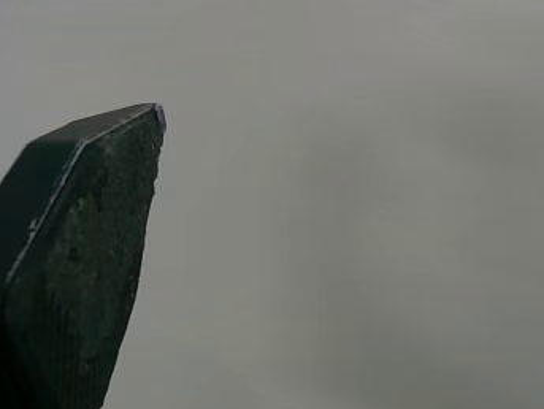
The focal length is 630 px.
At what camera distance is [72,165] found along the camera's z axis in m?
0.071

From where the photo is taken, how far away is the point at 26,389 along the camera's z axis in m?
0.064

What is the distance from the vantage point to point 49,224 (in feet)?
0.215

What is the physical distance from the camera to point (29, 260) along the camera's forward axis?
0.062 metres

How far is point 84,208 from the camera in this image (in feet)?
0.235

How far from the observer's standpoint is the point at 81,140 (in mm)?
75

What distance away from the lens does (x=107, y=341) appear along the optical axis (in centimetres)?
7.9

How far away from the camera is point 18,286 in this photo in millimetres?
60

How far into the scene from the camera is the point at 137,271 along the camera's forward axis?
0.091m
